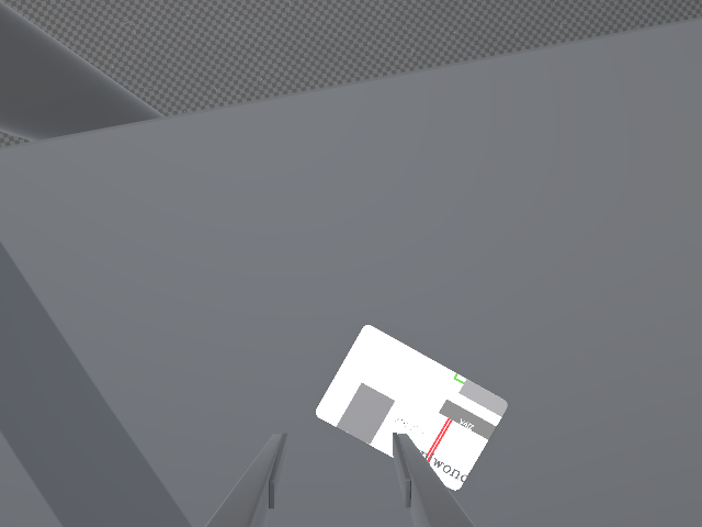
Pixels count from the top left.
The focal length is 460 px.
The distance from the camera to the card @ column 411, row 404 is 9 in.
Looking through the camera, the spot at pixel column 409, row 12 is about 32 in away.
Taking depth into account, the spot at pixel column 122, row 489 and the card @ column 411, row 404 are 6 in apart.
